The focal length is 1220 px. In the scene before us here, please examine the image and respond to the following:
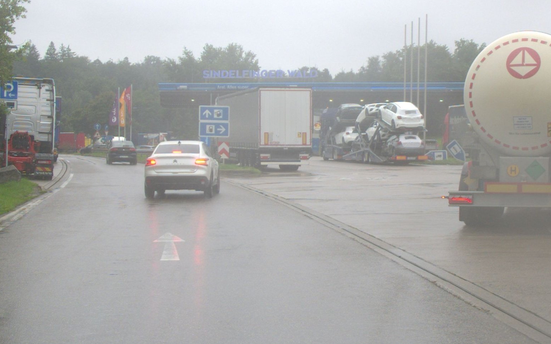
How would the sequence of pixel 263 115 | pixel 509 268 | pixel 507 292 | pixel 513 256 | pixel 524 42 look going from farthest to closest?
pixel 263 115 → pixel 524 42 → pixel 513 256 → pixel 509 268 → pixel 507 292

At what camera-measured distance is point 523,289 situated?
1260 cm

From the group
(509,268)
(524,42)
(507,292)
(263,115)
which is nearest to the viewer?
(507,292)

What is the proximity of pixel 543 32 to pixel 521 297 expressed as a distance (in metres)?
8.68

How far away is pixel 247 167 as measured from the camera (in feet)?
177

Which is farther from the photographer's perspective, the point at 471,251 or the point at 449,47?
the point at 449,47

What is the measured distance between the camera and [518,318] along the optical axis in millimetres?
10516

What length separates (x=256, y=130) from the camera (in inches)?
2254

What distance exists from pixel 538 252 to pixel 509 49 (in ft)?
14.6

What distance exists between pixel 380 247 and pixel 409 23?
4.34m

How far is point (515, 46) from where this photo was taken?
778 inches

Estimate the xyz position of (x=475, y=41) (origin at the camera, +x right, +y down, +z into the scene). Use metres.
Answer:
(3.27, -2.12, 19.94)

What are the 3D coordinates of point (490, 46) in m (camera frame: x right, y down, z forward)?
(3.51, -2.04, 19.95)

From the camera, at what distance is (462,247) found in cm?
1726

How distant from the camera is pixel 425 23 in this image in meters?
20.0

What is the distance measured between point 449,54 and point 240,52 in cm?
4019

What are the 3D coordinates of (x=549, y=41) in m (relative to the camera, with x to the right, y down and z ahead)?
(4.42, -2.09, 19.67)

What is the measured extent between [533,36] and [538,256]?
5042mm

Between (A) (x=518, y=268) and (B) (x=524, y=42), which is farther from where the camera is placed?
(B) (x=524, y=42)

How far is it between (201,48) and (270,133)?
240 inches

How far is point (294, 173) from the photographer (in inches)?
2259

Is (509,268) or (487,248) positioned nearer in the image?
(509,268)

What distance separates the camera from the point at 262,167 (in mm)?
54210
